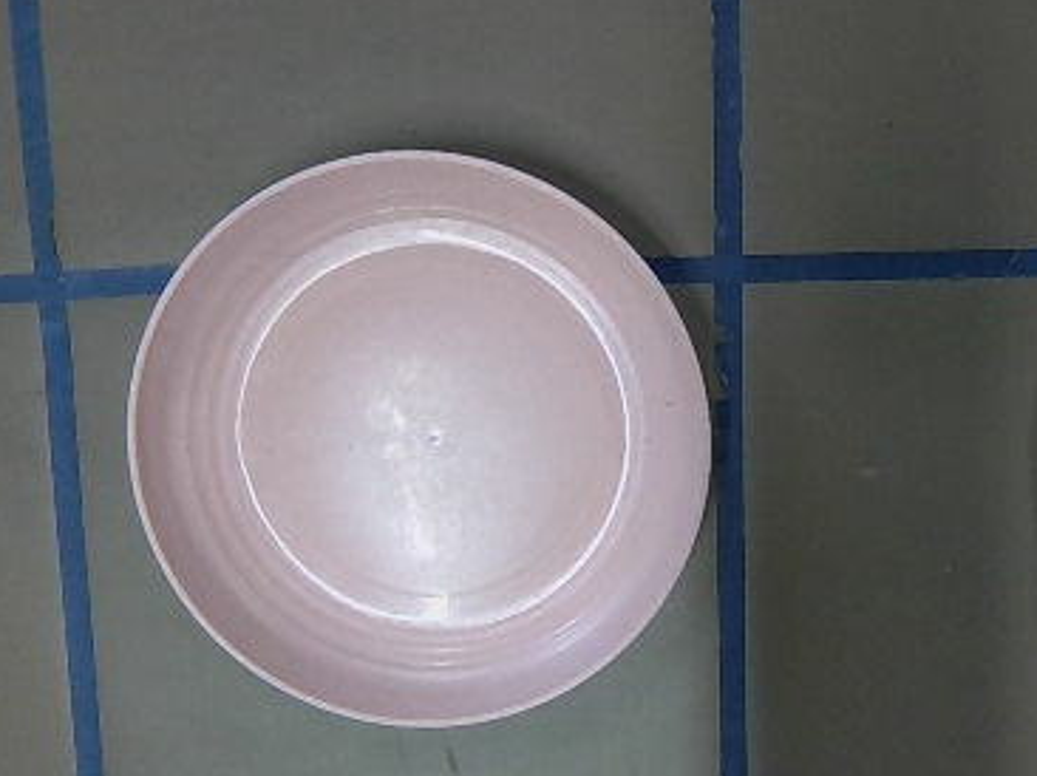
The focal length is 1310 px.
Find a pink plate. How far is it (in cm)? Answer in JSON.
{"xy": [423, 414], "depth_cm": 47.8}
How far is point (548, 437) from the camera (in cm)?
47.9
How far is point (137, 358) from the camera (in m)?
0.455
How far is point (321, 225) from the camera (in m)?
0.459
